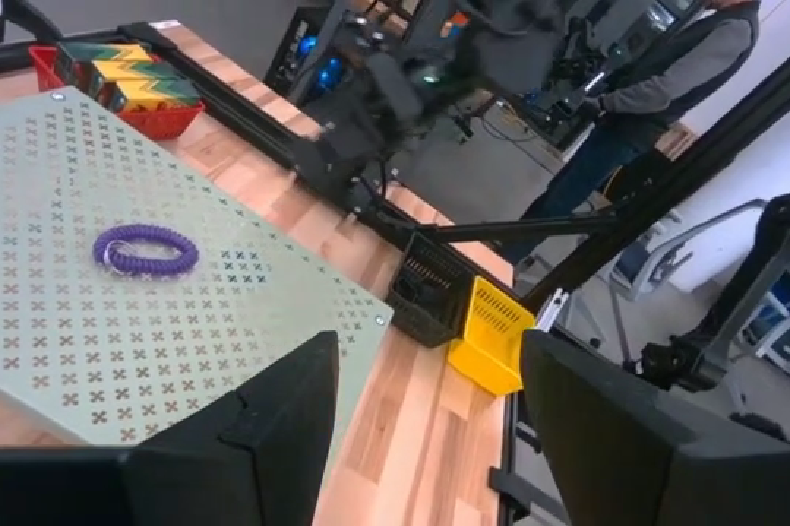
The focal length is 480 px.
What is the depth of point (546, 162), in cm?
416.9
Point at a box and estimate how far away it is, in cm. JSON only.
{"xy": [141, 95], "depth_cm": 51.8}
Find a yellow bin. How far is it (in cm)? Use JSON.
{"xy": [487, 329], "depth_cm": 71.5}
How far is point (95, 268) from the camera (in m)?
0.282
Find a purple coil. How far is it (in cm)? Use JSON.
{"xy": [128, 263], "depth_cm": 28.5}
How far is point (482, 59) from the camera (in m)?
0.361
